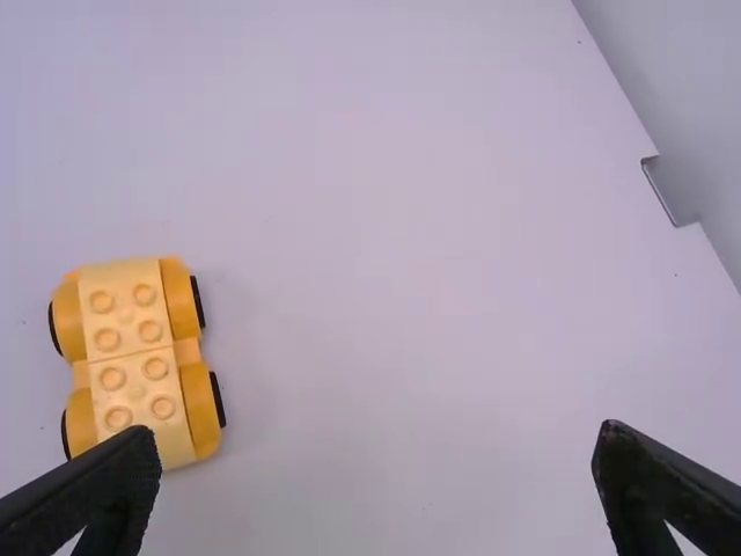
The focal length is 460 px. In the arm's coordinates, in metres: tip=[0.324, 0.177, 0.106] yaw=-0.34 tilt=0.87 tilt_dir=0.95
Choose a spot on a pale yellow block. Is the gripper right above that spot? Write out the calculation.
Pale yellow block: at (137, 388)
Where the gripper would land: (286, 458)
Error right in the image: about -0.065 m
Error up in the image: about 0.025 m
Image right, in the arm's axes = (cos(yaw), sin(yaw)) = (cos(-0.34), sin(-0.34)) = (0.943, -0.333)
Image up, in the arm's axes = (-sin(yaw), cos(yaw)) = (0.333, 0.943)
Move = error right * image right + error up * image up = -0.065 * (0.943, -0.333) + 0.025 * (0.333, 0.943) = (-0.053, 0.045) m
Target = tip + move = (0.324, 0.177) + (-0.053, 0.045) = (0.271, 0.222) m
Length of the move = sqrt((-0.053)^2 + 0.045^2) = 0.070 m
Lined up (within 0.02 m)? 0.070 >= 0.02, so no
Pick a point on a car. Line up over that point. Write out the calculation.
Car: at (127, 321)
Where the gripper would land: (286, 458)
Error right in the image: about -0.073 m
Error up in the image: about 0.051 m
Image right, in the arm's axes = (cos(yaw), sin(yaw)) = (cos(-0.34), sin(-0.34)) = (0.943, -0.333)
Image up, in the arm's axes = (-sin(yaw), cos(yaw)) = (0.333, 0.943)
Move = error right * image right + error up * image up = -0.073 * (0.943, -0.333) + 0.051 * (0.333, 0.943) = (-0.052, 0.072) m
Target = tip + move = (0.324, 0.177) + (-0.052, 0.072) = (0.272, 0.249) m
Length of the move = sqrt((-0.052)^2 + 0.072^2) = 0.089 m
Lined up to begin with (within 0.02 m)? 0.089 >= 0.02, so no
